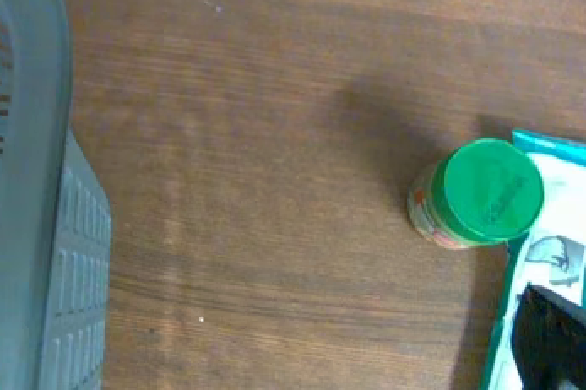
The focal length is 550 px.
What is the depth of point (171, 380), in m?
0.40
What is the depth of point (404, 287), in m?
0.42
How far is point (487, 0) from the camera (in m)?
0.49
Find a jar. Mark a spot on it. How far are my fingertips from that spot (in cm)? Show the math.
Where the fingertips would meet: at (241, 321), depth ≈ 9.5 cm
Jar: at (475, 200), depth ≈ 35.4 cm
Ahead = object depth − fingertip depth = 35.4 − 9.5 = 25.9 cm
Right of the fingertips ≈ 14.9 cm
Down from the fingertips ≈ 1.3 cm
Distance = √(ahead² + right² + down²) = √(25.9² + 14.9² + 1.3²) = 29.9 cm
